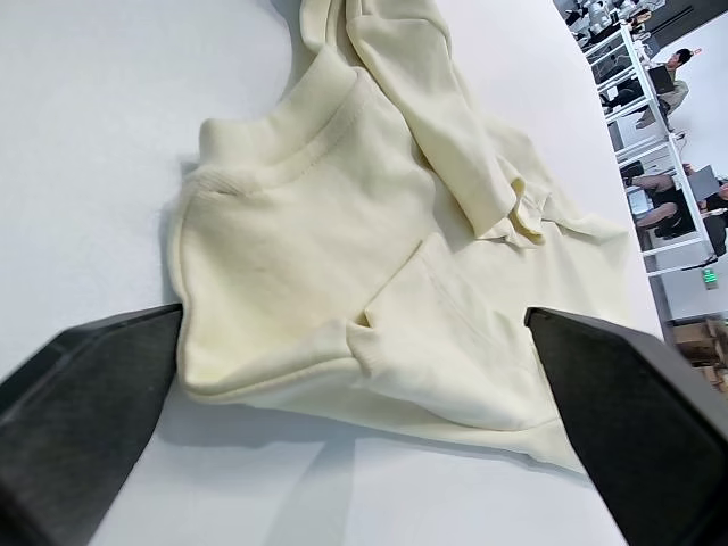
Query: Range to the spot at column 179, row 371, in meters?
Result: It's 0.077 meters away.
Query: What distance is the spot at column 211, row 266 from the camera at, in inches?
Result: The camera is 3.7 inches from the spot at column 211, row 266.
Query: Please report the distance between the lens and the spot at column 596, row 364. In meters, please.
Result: About 0.070 meters from the camera.
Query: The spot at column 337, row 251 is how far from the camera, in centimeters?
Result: Approximately 12.3 centimeters.
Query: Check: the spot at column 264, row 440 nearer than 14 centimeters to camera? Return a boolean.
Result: true
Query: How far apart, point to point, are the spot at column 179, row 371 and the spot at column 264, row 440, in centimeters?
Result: Approximately 3.4 centimeters.
